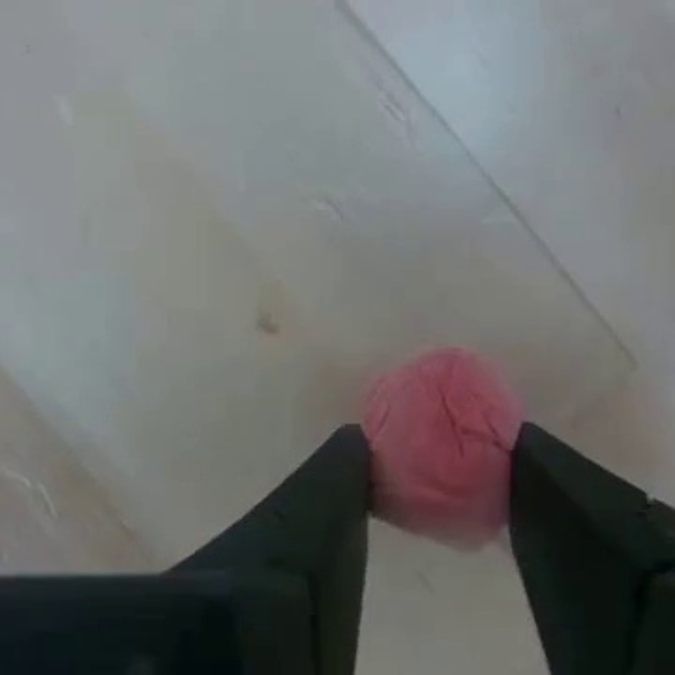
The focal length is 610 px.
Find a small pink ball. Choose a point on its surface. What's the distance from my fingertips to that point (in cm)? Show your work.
Where the fingertips would meet: at (435, 444), depth ≈ 10.9 cm
Small pink ball: at (435, 422), depth ≈ 10.0 cm
Forward = object depth − fingertip depth = 10.0 − 10.9 = -0.9 cm
Right of the fingertips ≈ -0.1 cm
Down from the fingertips ≈ -0.5 cm
Straight-line distance = √(forward² + right² + down²) = √((-0.9)² + (-0.1)² + (-0.5)²) = 1.0 cm
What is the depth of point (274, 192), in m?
0.114
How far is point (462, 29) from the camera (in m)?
0.111
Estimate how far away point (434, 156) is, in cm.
11.3
